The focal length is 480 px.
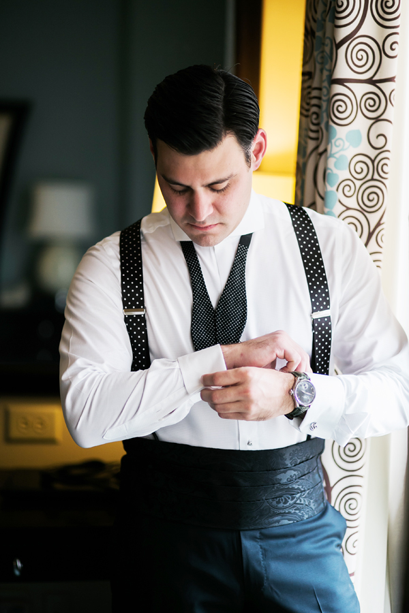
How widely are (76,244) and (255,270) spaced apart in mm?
1204

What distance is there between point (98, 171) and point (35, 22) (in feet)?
2.15

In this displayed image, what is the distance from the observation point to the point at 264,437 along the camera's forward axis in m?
1.09

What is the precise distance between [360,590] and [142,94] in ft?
6.69

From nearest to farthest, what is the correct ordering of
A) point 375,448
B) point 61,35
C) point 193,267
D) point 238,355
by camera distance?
point 238,355 → point 193,267 → point 375,448 → point 61,35

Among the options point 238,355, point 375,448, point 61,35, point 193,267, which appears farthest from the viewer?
point 61,35

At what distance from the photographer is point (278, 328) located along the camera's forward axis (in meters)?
1.13

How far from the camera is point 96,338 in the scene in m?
1.05

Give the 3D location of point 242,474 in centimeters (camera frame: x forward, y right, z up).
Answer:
(105, 8, -37)

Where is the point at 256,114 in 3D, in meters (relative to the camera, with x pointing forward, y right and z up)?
(1.09, 0.12, 0.44)

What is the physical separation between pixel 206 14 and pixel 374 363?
1771mm

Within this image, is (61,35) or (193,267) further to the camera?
(61,35)

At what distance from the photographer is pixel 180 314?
1132 millimetres

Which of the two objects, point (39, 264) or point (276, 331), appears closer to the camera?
point (276, 331)

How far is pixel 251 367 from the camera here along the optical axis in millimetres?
923

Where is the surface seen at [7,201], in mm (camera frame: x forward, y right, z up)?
(2107, -860, 458)

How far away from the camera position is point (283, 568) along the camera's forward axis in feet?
3.33

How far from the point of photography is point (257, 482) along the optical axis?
1049 mm

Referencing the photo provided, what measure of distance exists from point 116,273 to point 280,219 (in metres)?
0.43

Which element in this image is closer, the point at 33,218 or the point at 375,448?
the point at 375,448

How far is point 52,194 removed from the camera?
6.93ft

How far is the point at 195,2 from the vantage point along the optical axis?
2094 mm

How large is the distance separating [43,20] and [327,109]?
1390 millimetres
